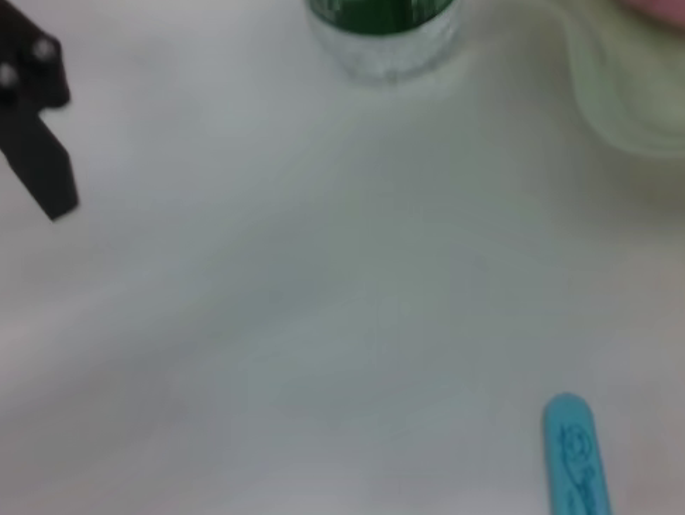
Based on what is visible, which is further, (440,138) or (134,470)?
(440,138)

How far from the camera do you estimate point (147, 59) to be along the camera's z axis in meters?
0.340

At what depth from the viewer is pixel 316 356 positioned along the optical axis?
279mm

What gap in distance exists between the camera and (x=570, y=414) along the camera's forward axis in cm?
25.4

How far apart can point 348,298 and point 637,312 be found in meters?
0.094

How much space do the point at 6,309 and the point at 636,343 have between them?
0.693 ft

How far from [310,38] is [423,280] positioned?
0.112 meters

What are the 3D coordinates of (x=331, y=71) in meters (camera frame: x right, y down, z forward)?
(-0.004, -0.071, 0.327)

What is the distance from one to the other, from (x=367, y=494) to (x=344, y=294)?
6.6 centimetres

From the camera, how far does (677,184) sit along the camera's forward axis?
290 mm

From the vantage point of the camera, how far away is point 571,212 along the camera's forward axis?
11.42 inches

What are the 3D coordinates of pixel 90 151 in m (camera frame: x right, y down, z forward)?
(-0.094, -0.040, 0.325)

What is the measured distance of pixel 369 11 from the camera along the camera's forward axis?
28.1cm

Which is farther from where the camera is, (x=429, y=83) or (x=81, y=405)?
(x=429, y=83)

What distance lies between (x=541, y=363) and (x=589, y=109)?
8.0cm

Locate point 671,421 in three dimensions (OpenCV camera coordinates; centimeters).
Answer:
(10.0, 4.9, 25.7)

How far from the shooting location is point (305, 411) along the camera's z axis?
0.892 feet

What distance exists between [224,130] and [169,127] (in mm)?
21

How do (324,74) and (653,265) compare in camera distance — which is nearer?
(653,265)

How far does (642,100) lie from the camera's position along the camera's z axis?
0.983ft

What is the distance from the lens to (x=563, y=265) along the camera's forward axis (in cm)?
28.2
